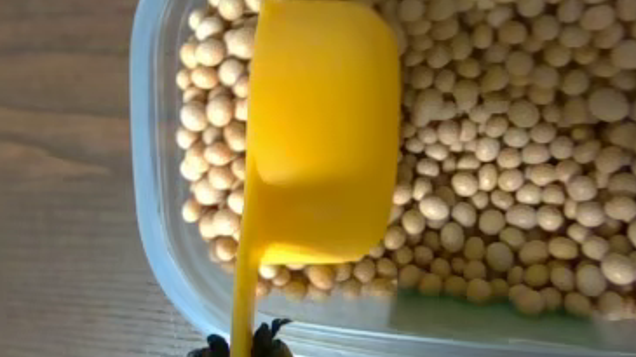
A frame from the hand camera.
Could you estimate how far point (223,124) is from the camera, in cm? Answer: 15.0
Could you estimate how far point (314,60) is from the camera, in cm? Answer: 12.4
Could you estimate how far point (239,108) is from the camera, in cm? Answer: 14.9
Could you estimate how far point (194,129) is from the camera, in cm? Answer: 15.0
